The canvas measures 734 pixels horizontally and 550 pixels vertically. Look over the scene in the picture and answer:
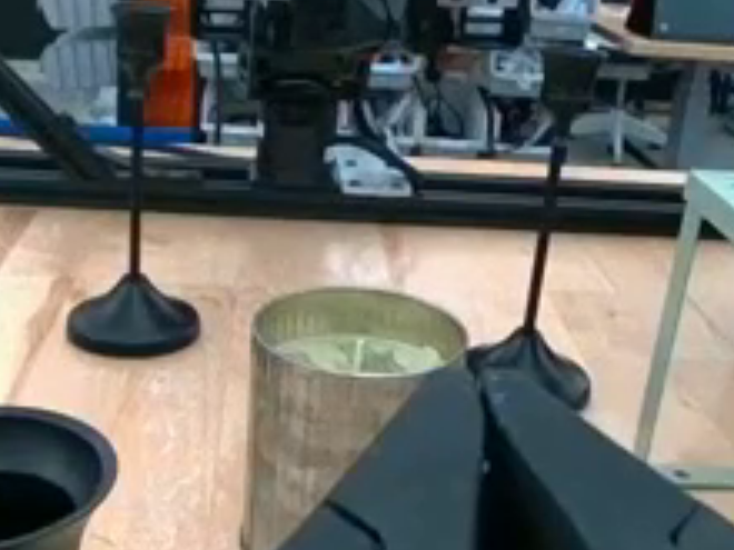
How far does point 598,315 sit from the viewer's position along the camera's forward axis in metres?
0.647

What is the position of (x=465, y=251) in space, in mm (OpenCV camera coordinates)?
(67, -16, 736)

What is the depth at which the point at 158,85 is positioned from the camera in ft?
8.785

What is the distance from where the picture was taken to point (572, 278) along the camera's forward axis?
2.306 ft

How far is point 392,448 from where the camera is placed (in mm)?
86

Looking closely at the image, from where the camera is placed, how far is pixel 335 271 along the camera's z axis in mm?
684

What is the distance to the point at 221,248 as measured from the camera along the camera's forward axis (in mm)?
707

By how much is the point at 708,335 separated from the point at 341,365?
0.315 m

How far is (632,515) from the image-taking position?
0.241 feet

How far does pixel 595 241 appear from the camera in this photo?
30.33 inches

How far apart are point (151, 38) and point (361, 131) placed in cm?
29.8

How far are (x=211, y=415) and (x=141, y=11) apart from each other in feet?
0.636

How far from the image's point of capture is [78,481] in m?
0.148

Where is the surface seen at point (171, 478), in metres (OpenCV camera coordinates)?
(-0.080, 0.083, 0.449)

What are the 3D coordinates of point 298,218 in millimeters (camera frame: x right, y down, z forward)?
(-49, -41, 769)

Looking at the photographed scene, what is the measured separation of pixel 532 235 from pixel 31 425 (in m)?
0.647

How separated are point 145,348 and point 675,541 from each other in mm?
497
